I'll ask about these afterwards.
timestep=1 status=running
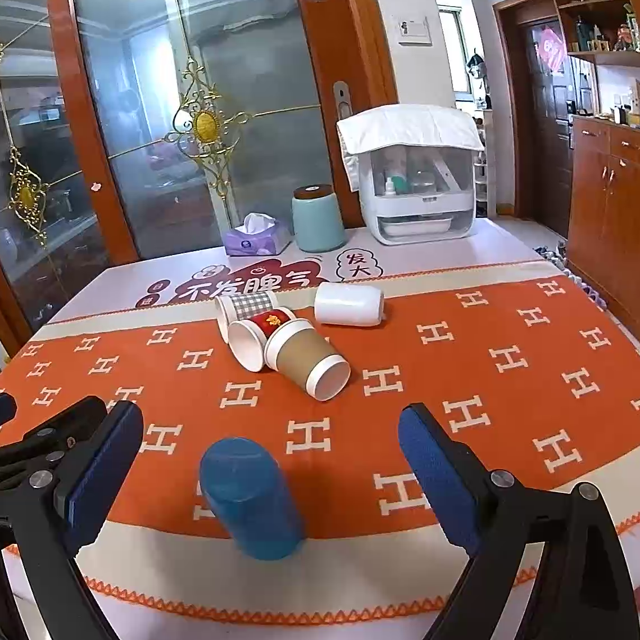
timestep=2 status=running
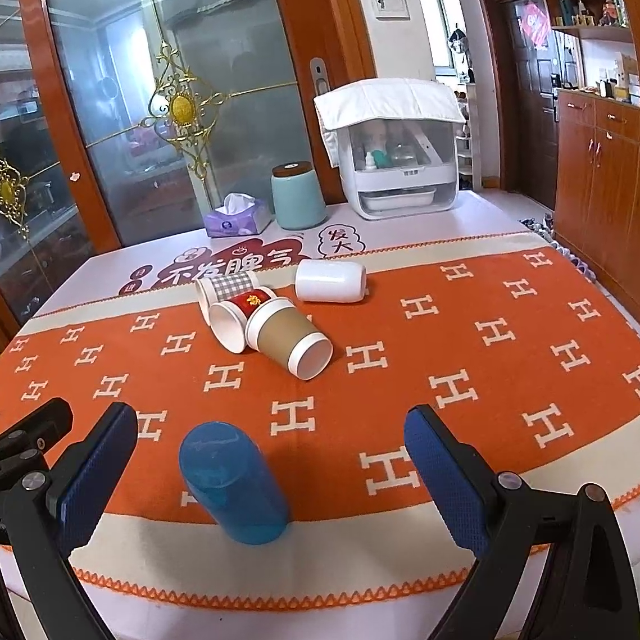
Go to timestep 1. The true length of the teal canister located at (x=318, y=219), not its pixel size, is 15.7 centimetres.
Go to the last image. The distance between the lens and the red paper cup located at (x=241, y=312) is 43.1 centimetres.
